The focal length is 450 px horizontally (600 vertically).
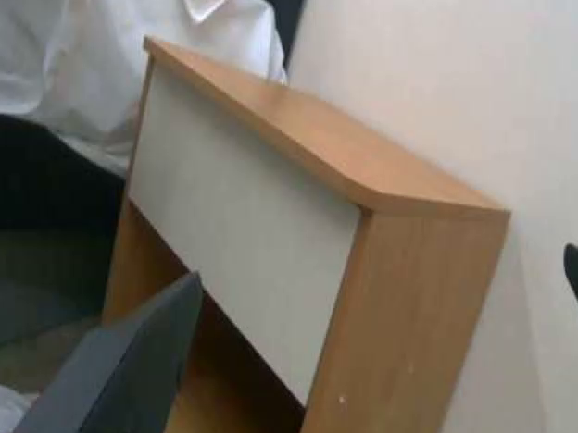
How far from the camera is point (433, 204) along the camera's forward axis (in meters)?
0.418

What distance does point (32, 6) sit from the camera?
1.590ft

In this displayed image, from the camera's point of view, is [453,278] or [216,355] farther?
[216,355]

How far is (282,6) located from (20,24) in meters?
0.464

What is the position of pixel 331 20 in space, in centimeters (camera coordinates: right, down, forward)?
(7.8, -26.6, 81.6)

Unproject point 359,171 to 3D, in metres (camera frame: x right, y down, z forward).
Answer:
(0.062, -0.029, 0.385)

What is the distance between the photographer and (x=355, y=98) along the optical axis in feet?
2.538

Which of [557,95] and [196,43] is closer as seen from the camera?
[557,95]

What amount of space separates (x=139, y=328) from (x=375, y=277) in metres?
0.306

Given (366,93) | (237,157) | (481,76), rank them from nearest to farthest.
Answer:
(237,157) → (481,76) → (366,93)

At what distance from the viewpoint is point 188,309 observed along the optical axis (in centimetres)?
12.2

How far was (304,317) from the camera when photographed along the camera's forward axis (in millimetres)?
407

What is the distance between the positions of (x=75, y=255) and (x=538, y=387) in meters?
0.741

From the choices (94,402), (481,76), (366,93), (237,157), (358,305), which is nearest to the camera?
(94,402)

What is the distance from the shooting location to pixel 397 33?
0.716m

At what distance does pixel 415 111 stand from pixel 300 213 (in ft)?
1.182

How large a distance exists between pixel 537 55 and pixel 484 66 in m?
0.072

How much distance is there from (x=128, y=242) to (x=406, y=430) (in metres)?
0.426

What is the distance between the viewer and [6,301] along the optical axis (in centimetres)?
75.0

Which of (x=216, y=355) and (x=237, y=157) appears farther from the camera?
(x=216, y=355)

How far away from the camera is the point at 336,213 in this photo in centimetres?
37.7

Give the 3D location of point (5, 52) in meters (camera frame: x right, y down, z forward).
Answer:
(-0.291, -0.128, 0.508)

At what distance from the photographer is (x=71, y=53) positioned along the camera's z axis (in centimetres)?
54.7
